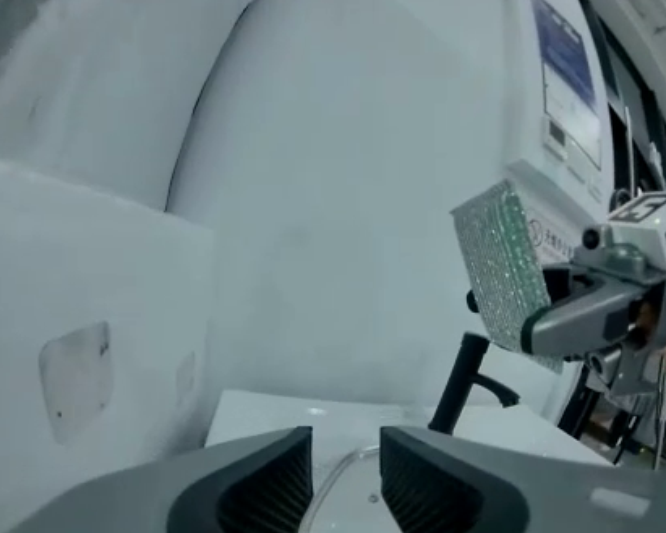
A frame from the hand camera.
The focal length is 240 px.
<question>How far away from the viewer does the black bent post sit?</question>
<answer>about 317 mm</answer>
